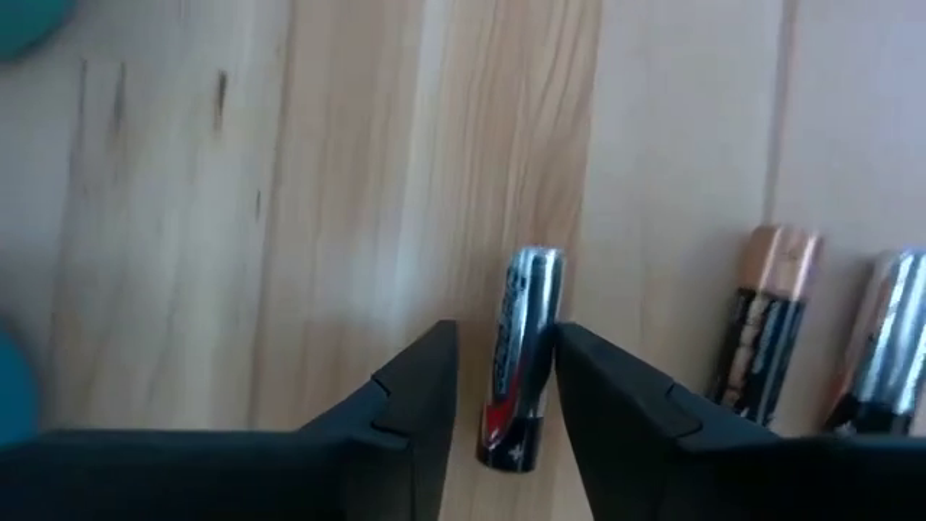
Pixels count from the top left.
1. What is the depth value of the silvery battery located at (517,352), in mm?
About 101 mm.
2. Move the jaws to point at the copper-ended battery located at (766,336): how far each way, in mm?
54 mm to the right / 7 mm up.
